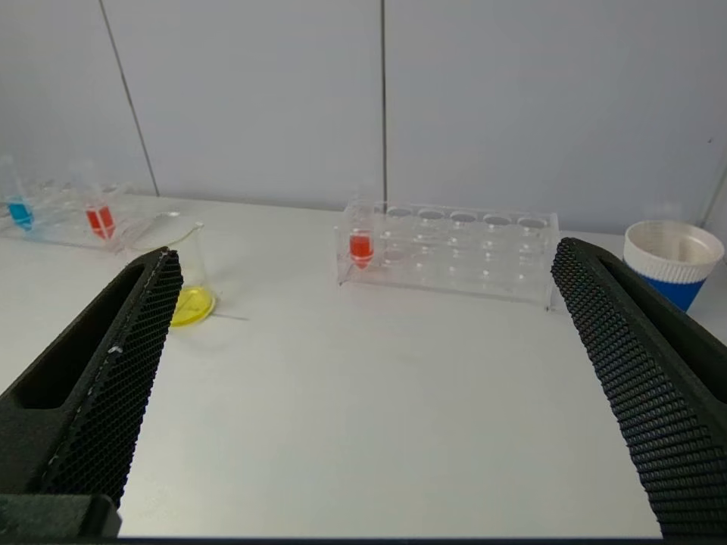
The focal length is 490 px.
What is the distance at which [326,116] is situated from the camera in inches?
26.54

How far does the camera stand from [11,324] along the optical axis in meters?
0.538

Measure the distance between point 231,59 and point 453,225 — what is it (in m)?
0.375

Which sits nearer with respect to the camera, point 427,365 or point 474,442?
point 474,442

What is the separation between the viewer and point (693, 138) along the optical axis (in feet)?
1.946

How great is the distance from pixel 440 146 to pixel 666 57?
25.8cm

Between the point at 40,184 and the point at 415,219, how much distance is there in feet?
2.174

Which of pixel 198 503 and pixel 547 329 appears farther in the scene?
pixel 547 329

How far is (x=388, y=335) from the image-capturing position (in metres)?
0.505

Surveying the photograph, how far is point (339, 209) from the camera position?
2.474 ft

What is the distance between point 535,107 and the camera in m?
0.609

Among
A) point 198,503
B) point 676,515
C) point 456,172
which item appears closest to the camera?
point 676,515

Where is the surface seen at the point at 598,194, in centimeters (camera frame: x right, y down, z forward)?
(29.9, -9.9, 65.1)

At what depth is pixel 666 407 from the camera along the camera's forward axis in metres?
0.087

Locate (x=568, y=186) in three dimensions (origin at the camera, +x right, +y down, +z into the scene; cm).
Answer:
(26.3, -11.1, 65.5)

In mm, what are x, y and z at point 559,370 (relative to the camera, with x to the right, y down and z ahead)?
(177, 89, 460)

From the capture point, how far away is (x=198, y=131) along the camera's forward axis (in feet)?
2.406

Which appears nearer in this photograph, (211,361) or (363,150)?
(211,361)

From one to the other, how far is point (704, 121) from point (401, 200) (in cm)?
36.3

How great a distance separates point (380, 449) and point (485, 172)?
0.415m

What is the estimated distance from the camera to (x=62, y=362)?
8.5cm

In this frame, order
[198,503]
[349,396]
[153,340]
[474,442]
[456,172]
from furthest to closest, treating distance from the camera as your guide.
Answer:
[456,172]
[349,396]
[474,442]
[198,503]
[153,340]

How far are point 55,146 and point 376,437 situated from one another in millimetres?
765
